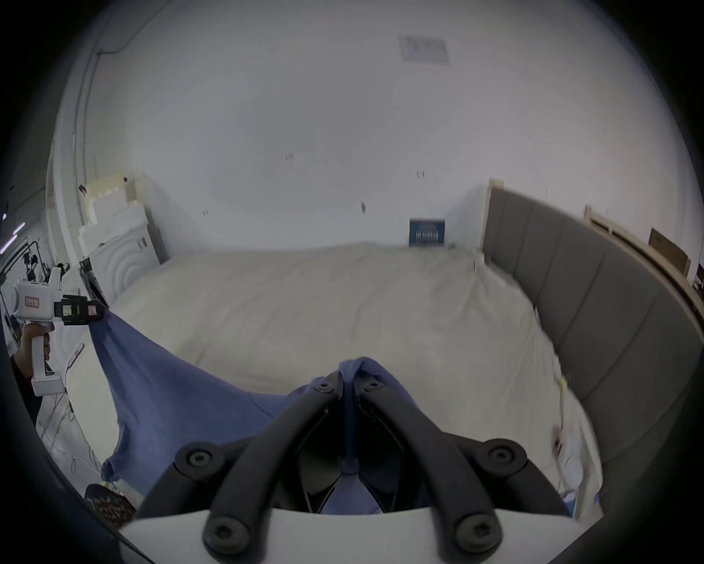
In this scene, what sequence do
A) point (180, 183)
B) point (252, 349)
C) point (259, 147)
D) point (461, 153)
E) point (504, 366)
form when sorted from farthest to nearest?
point (180, 183) > point (259, 147) > point (461, 153) > point (252, 349) > point (504, 366)

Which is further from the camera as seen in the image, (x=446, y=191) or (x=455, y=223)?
(x=455, y=223)

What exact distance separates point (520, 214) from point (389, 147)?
23.79 inches

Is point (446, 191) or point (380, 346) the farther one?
point (446, 191)

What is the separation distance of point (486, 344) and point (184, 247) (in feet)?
5.884

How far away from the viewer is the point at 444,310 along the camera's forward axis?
1.722 ft

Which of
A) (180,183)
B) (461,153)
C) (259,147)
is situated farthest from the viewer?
(180,183)

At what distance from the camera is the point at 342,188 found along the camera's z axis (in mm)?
919

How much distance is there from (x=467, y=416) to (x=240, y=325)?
1.959 feet

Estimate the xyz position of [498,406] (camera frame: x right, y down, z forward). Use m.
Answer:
(0.270, 0.228, 0.278)

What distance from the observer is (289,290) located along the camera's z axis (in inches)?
26.92

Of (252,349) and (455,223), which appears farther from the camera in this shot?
(455,223)

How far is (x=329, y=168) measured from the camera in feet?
2.868

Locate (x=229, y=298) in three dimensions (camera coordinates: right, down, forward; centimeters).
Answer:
(-44.0, 5.7, 66.1)

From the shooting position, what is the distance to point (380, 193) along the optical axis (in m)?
0.908

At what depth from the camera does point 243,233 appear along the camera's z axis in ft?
3.594

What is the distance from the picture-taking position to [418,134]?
2.429ft

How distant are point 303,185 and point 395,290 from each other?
2.248ft

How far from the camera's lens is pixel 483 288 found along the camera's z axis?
58.0cm

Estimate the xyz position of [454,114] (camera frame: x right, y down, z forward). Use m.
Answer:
(0.455, -0.749, 0.654)

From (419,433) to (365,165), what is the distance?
98.4 cm

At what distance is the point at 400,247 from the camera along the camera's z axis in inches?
37.04

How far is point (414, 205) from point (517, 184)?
579 mm
